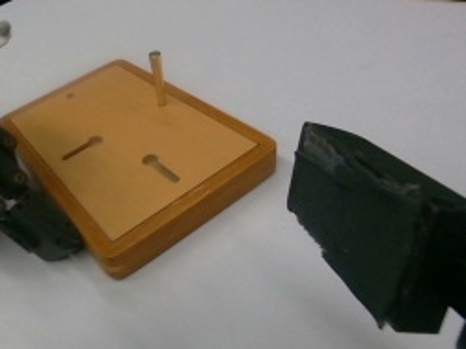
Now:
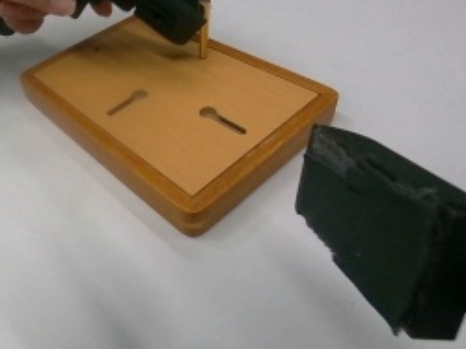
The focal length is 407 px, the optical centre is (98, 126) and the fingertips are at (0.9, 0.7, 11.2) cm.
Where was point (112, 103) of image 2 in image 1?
[69, 148]
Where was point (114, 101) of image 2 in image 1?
[71, 147]
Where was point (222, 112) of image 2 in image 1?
[163, 160]
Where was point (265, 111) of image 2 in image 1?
[202, 160]
